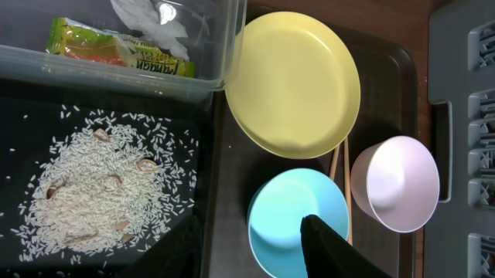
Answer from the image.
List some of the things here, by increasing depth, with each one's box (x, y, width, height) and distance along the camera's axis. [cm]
- snack packet: [46, 18, 149, 59], 23.5 cm
- brown shell: [46, 178, 21, 21], 24.0 cm
- black tray: [0, 80, 214, 197], 24.0 cm
- brown shell: [94, 128, 15, 14], 25.7 cm
- brown shell: [136, 158, 21, 15], 26.7 cm
- clear plastic container: [0, 0, 246, 103], 28.8 cm
- light blue cup: [248, 168, 102, 110], 30.6 cm
- yellow plate: [226, 12, 134, 147], 32.6 cm
- pink cup: [350, 136, 89, 96], 35.7 cm
- brown tray: [203, 5, 214, 273], 37.4 cm

